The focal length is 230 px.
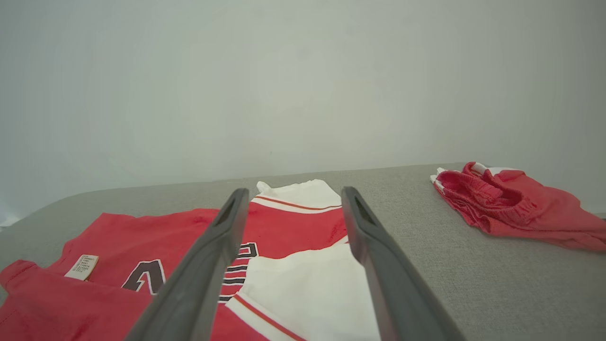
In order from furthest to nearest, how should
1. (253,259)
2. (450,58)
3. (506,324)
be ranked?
(450,58), (253,259), (506,324)

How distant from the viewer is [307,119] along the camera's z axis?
0.626 meters

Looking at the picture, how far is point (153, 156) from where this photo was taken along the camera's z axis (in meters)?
0.712

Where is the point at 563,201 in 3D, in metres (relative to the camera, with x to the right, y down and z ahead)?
(0.322, 0.017, 0.270)

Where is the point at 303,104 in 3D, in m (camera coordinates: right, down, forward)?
(0.002, -0.219, 0.611)

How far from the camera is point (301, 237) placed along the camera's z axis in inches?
11.42

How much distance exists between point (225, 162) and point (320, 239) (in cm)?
51.0

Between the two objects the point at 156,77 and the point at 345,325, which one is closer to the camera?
the point at 345,325

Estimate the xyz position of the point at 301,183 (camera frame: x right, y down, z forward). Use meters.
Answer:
(-0.001, -0.009, 0.435)

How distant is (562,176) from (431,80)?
0.488m

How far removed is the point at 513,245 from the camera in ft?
0.837

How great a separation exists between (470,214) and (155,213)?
48.3 cm

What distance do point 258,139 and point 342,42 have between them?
1.050 feet

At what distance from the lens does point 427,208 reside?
32.8 centimetres

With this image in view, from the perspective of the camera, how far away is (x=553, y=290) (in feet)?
0.670

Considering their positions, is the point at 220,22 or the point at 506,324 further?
the point at 220,22

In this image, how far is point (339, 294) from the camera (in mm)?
219

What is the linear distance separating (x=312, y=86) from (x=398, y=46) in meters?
0.221

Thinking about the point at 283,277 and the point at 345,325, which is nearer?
the point at 345,325

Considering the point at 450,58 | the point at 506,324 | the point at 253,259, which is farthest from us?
the point at 450,58

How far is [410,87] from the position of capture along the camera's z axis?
22.50 inches

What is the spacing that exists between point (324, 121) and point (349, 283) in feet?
1.587

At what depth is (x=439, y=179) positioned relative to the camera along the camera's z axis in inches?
13.74
